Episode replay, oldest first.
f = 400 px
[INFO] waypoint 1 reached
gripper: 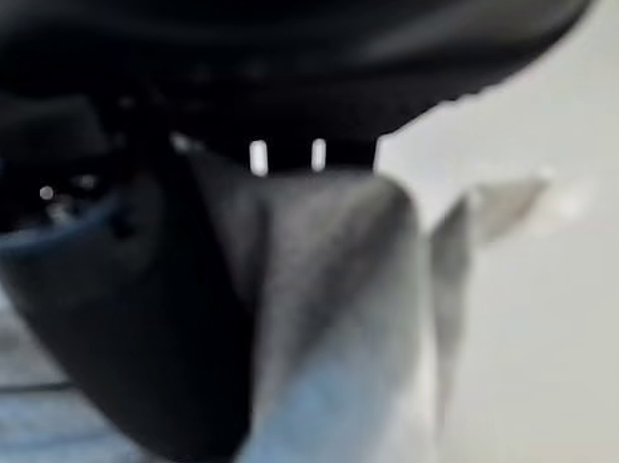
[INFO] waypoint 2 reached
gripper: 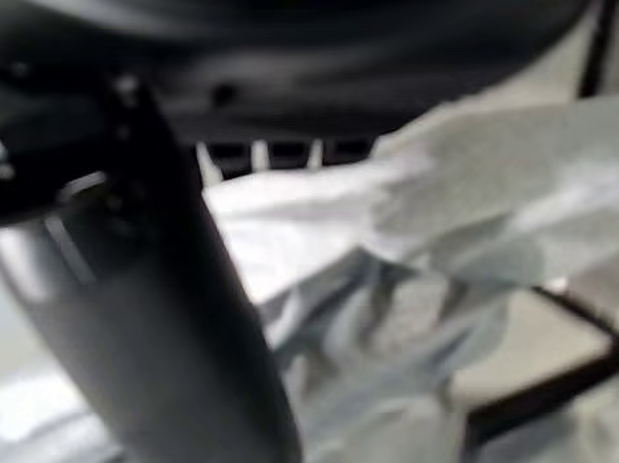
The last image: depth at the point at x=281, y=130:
7.6 cm.
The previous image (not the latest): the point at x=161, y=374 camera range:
7.6 cm.
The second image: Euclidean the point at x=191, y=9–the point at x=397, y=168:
12.3 cm.
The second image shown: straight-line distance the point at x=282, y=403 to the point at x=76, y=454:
7.6 cm.
